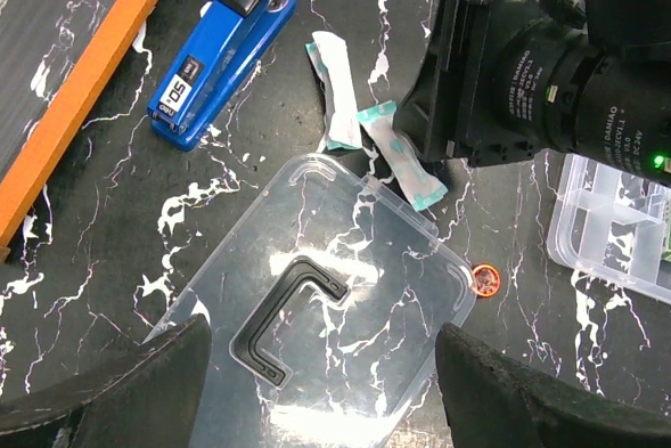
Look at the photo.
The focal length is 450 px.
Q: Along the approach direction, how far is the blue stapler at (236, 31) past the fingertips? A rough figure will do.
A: 0.22 m.
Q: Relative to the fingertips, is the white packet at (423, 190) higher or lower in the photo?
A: Higher.
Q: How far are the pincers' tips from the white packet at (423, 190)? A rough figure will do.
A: 0.22 m.
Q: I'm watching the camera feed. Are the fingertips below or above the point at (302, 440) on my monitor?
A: Above.
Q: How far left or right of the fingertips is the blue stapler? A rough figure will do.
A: 0.06 m to the left.
